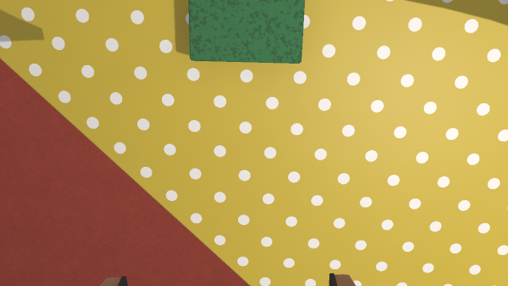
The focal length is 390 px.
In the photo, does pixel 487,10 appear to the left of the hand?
Nope.
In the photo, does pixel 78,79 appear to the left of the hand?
Yep.
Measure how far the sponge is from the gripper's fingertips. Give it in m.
0.307m.
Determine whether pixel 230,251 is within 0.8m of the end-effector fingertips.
Yep.
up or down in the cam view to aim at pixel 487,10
Up.
